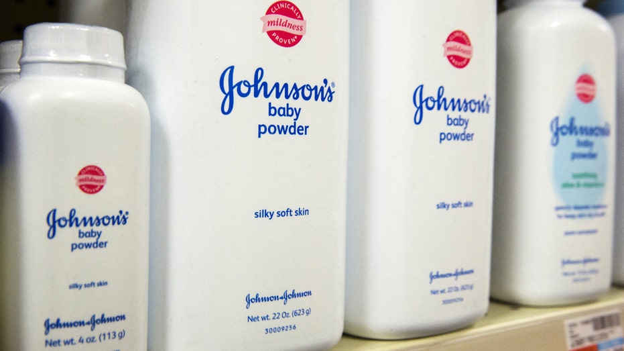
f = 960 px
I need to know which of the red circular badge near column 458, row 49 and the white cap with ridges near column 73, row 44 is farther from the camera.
The red circular badge

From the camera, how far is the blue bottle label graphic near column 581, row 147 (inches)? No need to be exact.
23 inches

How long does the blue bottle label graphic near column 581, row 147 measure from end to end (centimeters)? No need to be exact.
8 centimeters

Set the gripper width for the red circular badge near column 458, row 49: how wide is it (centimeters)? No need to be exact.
2 centimeters

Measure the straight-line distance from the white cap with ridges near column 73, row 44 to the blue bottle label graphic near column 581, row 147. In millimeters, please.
314 millimeters

